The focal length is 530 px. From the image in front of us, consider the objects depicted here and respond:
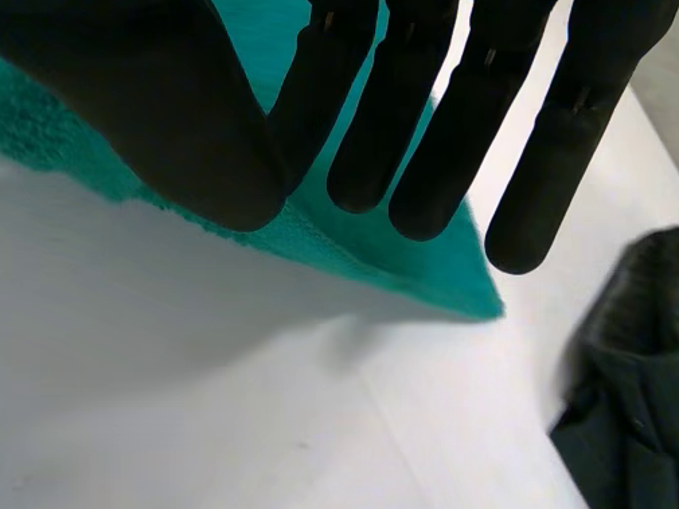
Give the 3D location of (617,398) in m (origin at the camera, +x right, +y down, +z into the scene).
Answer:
(0.118, 0.061, 0.221)

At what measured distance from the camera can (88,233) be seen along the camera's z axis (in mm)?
145

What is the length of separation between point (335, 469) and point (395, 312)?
0.07 m

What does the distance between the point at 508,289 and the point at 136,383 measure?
183 millimetres

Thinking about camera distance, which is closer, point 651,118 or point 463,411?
point 463,411

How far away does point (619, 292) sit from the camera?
0.31 metres

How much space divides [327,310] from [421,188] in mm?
68

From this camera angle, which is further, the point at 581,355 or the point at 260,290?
the point at 581,355

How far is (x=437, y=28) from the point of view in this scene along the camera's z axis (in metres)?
0.13

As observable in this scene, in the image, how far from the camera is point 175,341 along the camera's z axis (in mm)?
147

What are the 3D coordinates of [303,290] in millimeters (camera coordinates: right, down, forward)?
(-12, 12, 179)

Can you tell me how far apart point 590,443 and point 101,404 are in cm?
19.8

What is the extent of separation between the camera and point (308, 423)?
0.16m

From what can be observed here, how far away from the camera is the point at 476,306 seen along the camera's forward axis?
233 mm

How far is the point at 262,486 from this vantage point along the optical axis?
145 millimetres

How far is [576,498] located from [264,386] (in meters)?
0.16

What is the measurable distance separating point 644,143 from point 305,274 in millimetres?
482

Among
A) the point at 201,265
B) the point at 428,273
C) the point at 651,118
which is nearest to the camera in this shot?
the point at 201,265

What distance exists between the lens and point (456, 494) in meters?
0.18

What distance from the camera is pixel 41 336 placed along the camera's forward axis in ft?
0.42

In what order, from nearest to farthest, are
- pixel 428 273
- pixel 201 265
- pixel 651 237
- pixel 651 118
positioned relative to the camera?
pixel 201 265 → pixel 428 273 → pixel 651 237 → pixel 651 118

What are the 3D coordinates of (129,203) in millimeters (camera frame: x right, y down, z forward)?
(-60, -15, 153)

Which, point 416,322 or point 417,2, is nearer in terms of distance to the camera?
point 417,2
